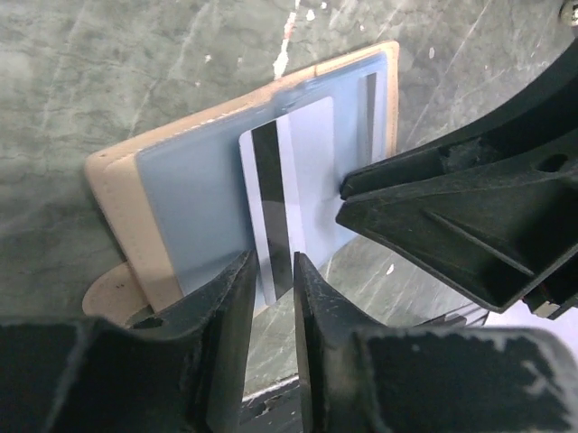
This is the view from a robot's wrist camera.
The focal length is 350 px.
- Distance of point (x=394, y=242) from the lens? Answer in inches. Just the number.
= 6.2
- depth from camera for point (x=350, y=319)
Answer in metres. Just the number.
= 0.075
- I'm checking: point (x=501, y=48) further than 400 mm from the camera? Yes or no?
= No
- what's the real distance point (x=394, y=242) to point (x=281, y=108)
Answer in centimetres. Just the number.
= 7.6
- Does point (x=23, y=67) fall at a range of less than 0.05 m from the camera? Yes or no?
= No
